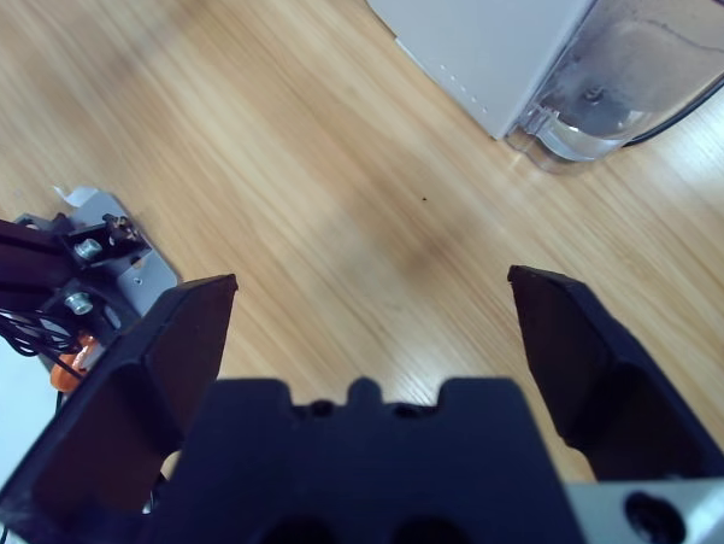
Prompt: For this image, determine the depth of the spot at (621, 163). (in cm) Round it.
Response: The spot at (621, 163) sits about 29 centimeters away.

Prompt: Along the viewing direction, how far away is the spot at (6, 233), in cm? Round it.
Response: Roughly 22 centimeters from the viewpoint.

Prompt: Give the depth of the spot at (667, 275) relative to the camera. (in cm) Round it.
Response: The camera is 28 centimeters from the spot at (667, 275).

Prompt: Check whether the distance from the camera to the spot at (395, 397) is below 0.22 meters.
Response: no

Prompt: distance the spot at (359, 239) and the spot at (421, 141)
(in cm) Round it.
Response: About 10 centimeters apart.

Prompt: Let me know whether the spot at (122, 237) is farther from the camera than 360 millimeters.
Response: no

